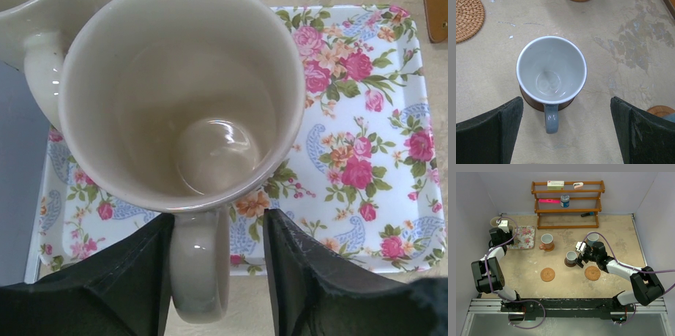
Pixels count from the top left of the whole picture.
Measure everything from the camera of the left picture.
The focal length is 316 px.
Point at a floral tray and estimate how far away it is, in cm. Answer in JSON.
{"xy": [378, 131], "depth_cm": 25.1}
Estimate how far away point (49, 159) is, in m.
0.242
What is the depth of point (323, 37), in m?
0.270
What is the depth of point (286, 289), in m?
0.084
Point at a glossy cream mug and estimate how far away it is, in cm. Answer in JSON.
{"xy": [180, 94], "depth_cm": 15.6}
